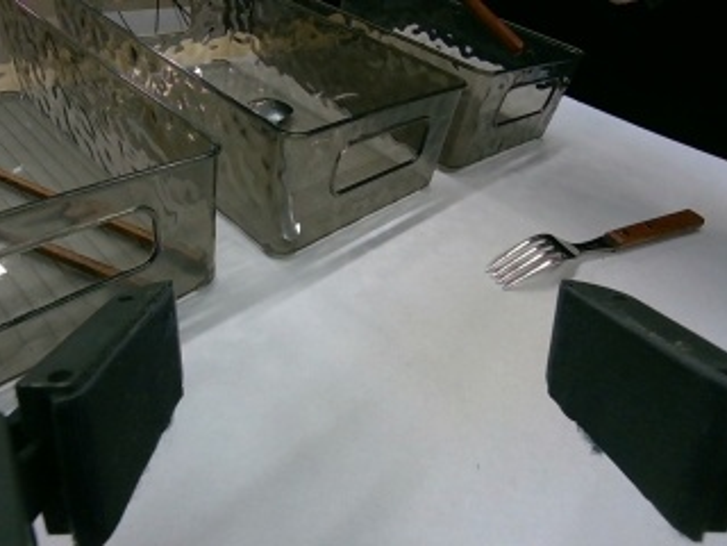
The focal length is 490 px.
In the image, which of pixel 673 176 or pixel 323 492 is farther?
pixel 673 176

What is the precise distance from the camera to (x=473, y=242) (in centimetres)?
32.3

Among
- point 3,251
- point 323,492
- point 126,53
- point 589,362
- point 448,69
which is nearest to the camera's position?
point 589,362

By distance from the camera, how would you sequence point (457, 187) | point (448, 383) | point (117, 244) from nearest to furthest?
point (448, 383) → point (117, 244) → point (457, 187)

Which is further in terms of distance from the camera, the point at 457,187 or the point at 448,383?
the point at 457,187

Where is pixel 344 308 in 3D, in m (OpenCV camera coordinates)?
(-0.010, 0.018, 0.256)

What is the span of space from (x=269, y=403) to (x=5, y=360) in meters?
0.103

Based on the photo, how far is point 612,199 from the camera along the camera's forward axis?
1.327ft

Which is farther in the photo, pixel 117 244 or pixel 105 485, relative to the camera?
pixel 117 244

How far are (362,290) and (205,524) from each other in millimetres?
140

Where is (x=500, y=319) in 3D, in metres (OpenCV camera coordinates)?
(0.074, 0.025, 0.274)

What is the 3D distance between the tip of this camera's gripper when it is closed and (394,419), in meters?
0.114

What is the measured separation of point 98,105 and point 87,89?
0.014 metres

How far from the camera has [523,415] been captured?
228 millimetres

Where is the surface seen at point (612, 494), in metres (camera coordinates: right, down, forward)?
(0.101, 0.090, 0.207)

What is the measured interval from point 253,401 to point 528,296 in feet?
0.563

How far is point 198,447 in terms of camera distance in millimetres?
185

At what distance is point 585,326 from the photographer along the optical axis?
93 mm

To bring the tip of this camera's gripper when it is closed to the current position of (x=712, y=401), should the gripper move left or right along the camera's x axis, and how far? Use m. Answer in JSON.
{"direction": "right", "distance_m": 0.046}

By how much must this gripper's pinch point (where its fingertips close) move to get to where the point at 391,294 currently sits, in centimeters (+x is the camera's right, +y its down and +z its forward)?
(1.4, 0.4, 15.7)

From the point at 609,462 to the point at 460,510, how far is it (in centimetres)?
7.6

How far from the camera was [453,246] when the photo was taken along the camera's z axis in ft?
1.036

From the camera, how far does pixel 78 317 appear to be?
0.193 meters

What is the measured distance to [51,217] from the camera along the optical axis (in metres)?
0.159

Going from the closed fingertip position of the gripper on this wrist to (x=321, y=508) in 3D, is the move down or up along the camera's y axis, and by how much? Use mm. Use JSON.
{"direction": "down", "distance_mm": 78}

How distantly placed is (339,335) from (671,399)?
0.578 feet

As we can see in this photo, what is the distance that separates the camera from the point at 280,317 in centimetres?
24.2
